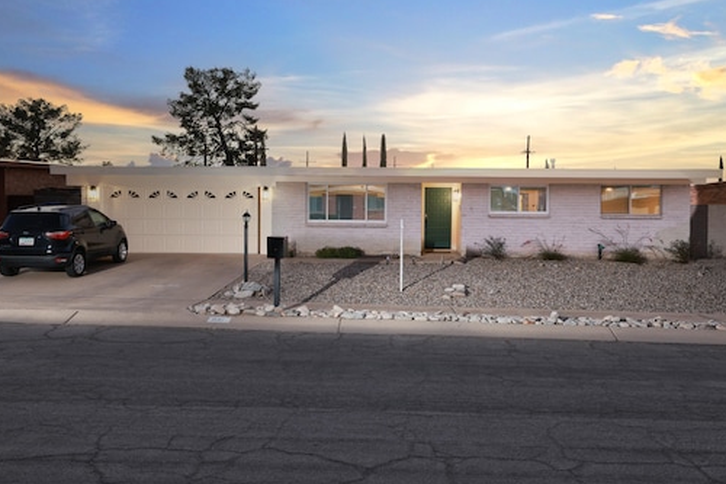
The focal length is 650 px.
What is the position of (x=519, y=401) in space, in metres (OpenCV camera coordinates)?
(1.59, 1.63, 6.55)

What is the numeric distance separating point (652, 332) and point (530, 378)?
13.6ft

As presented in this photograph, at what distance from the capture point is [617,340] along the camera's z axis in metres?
9.96

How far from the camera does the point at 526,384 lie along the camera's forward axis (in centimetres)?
722

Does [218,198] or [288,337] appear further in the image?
[218,198]

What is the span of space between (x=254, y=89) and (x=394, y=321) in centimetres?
3096

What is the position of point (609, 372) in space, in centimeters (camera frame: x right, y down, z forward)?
(302, 160, 783)

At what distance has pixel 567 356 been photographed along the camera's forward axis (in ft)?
28.6

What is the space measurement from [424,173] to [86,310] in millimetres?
10436

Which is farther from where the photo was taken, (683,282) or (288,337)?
(683,282)

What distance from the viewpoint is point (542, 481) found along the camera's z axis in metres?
4.55

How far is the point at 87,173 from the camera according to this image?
65.8 feet

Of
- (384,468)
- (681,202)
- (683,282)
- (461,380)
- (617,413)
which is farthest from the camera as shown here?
(681,202)

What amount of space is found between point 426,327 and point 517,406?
4364 mm

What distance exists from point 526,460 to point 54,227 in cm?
1324

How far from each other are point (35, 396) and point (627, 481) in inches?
218

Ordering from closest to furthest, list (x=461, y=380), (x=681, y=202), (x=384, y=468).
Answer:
(x=384, y=468) → (x=461, y=380) → (x=681, y=202)

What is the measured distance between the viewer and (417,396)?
22.1 feet

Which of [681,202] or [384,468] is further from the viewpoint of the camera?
[681,202]

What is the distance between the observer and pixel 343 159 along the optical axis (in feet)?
141

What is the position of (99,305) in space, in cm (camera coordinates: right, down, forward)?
(-484, 117, 1209)

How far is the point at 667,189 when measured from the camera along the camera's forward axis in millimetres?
19794

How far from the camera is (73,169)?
19936 millimetres
